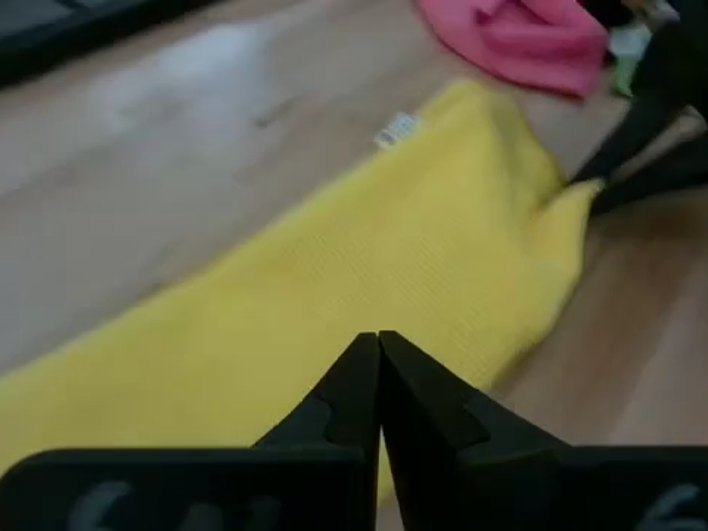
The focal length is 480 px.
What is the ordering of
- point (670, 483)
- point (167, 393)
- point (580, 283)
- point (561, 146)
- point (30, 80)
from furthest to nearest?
point (30, 80)
point (561, 146)
point (580, 283)
point (167, 393)
point (670, 483)

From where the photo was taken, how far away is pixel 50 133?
25.3cm

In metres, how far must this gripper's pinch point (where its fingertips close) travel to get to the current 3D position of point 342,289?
0.061

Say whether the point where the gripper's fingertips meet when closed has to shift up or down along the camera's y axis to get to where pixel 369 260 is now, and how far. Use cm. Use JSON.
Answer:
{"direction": "up", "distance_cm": 2.2}

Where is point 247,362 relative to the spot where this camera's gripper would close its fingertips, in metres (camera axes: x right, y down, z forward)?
(-0.040, 0.012, 0.047)

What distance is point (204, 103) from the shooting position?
0.276 meters

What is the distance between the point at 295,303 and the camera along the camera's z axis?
0.167m

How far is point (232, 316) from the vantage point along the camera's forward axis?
0.540 ft

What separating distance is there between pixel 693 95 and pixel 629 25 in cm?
16.4

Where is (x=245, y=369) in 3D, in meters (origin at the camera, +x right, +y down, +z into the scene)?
(-0.036, 0.034, 0.156)

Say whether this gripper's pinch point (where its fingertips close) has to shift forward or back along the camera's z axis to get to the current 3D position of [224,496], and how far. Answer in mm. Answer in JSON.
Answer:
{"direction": "back", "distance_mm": 75}

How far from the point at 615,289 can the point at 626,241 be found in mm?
31

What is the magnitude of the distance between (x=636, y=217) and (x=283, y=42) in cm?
24.6

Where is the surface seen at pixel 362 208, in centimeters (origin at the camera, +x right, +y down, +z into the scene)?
(0.3, -2.2, 18.5)

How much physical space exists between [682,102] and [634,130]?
18 millimetres

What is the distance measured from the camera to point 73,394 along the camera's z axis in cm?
15.1

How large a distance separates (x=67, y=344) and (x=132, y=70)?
0.210m

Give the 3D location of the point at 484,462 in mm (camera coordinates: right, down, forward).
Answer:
(14, 21, 51)

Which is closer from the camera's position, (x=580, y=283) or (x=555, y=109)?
(x=580, y=283)

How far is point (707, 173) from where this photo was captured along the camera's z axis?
0.189 m

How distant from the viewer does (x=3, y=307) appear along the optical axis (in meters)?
0.178

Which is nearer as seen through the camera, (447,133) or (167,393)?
(167,393)

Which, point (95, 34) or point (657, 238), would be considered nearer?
point (657, 238)

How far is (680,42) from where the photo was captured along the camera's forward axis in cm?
18.8

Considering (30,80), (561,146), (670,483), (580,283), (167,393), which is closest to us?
(670,483)

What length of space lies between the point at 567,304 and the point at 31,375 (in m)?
0.195

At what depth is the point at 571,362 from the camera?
17.2cm
